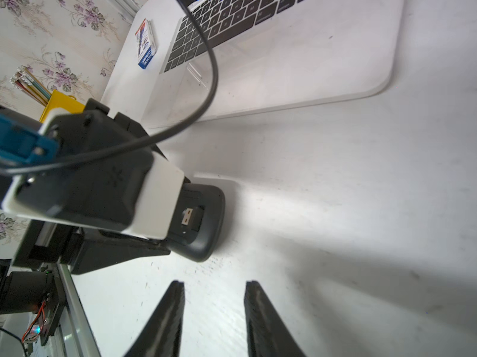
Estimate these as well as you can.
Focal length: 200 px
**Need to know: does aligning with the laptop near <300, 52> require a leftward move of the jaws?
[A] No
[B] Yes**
A

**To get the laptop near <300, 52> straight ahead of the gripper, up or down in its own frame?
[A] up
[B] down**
A

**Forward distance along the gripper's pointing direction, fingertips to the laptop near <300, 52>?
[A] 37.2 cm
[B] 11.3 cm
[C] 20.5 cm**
B

